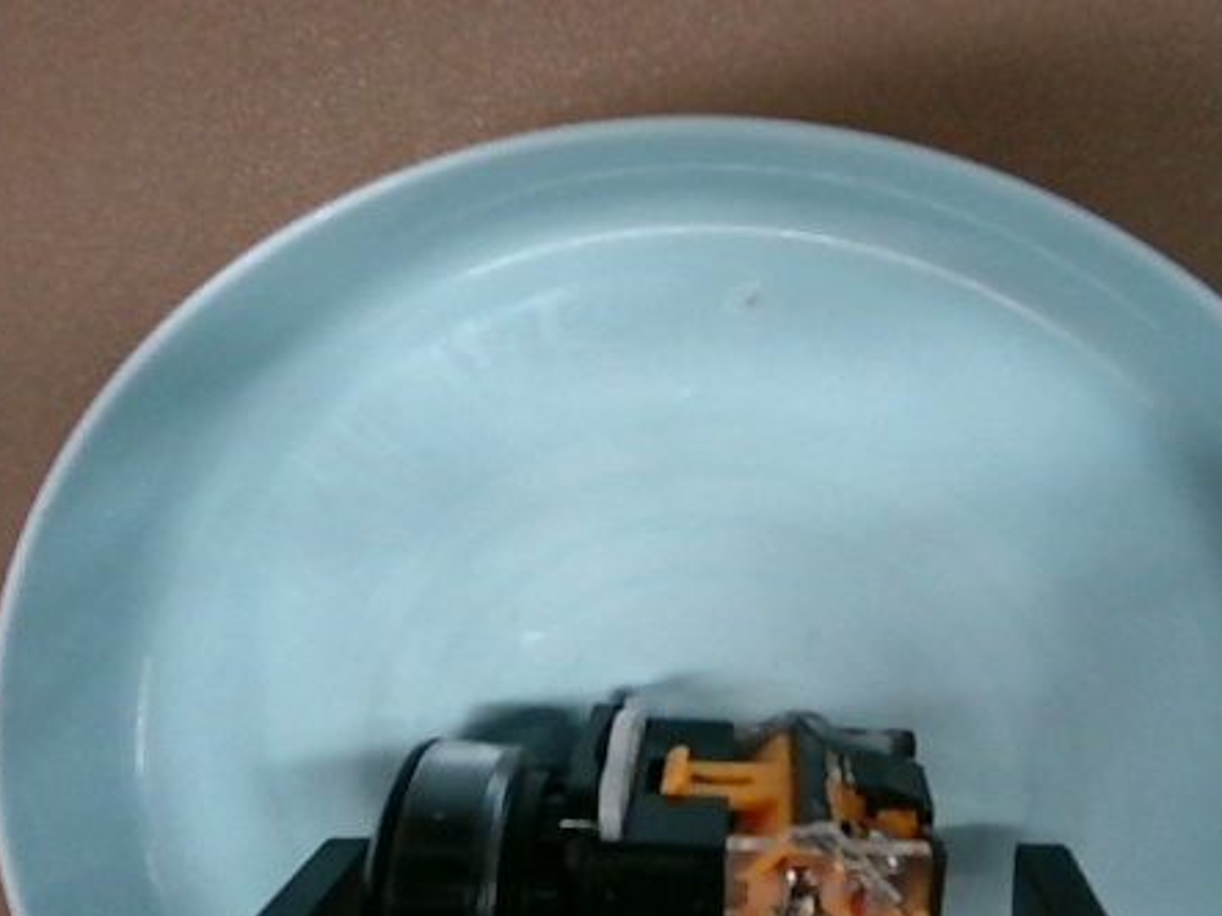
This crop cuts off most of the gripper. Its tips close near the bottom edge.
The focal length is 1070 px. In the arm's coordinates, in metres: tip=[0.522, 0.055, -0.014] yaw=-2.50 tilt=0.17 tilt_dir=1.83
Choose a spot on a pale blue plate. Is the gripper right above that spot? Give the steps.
Pale blue plate: at (759, 417)
Where the gripper would land: (697, 901)
Offset right in the image ≈ 0.012 m
Offset up in the image ≈ 0.077 m
Image right, in the arm's axes = (cos(yaw), sin(yaw)) = (cos(-2.50), sin(-2.50)) = (-0.801, -0.598)
Image up, in the arm's axes = (-sin(yaw), cos(yaw)) = (0.598, -0.801)
Move = offset right · image right + offset up · image up = 0.012 · (-0.801, -0.598) + 0.077 · (0.598, -0.801) = (0.036, -0.069) m
New position = tip + move = (0.522, 0.055) + (0.036, -0.069) = (0.558, -0.014) m
Length of the move = √(0.036² + (-0.069)²) = 0.078 m
Lined up (within 0.02 m)? 0.078 ≥ 0.02, so no
